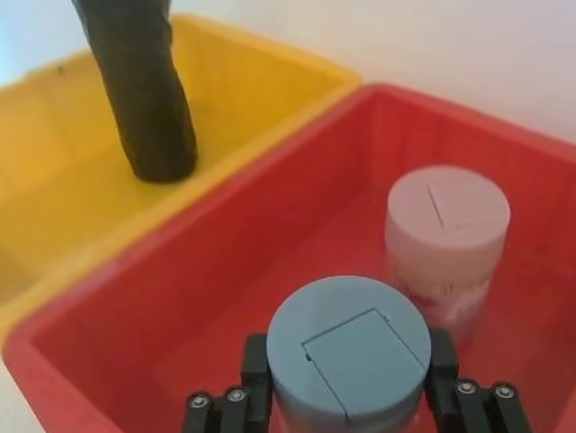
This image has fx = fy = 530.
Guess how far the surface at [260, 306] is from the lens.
28.3 cm.

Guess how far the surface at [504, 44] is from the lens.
32.3 cm.

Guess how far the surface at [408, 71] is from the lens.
37.8 cm.

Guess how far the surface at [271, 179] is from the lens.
26.8 cm.

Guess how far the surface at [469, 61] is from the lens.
34.4 cm.

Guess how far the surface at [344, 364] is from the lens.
15.3 cm.

